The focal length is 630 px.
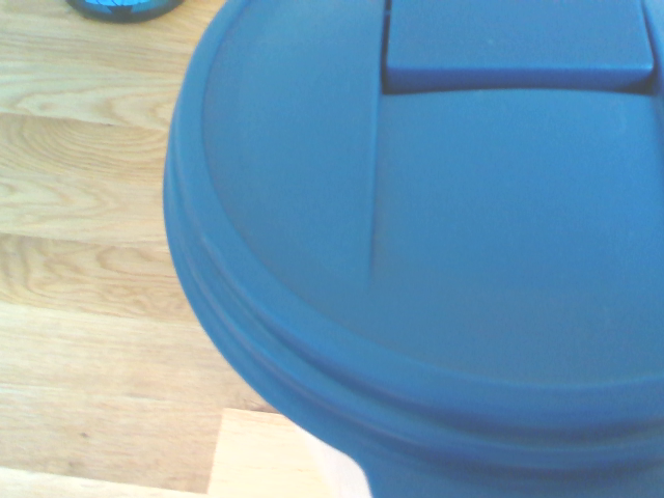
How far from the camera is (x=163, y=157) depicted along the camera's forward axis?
0.477 meters

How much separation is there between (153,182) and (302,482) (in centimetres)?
23.8

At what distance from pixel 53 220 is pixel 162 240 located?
8.0 centimetres

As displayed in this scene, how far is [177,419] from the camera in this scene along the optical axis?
391 mm

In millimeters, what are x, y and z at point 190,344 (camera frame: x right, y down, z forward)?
(-93, 66, 412)

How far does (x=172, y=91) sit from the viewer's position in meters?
0.505

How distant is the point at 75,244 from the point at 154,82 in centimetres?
14.9

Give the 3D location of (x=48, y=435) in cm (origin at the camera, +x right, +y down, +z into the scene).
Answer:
(-17.3, 11.7, 38.6)

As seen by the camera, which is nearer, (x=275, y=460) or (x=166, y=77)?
(x=275, y=460)

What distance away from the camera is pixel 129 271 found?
435 mm

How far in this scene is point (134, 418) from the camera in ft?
1.284

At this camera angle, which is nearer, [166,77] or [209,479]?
[209,479]

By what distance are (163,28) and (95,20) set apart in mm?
58

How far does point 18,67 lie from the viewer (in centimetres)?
51.3

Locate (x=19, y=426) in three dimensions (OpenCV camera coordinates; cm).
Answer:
(-19.2, 11.2, 38.8)

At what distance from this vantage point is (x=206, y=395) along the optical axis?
1.305 feet

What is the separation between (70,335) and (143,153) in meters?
0.146

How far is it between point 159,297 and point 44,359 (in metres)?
0.080

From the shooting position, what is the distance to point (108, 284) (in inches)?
16.95

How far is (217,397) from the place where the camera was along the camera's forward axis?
397 millimetres

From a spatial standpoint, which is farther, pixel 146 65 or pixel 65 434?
pixel 146 65
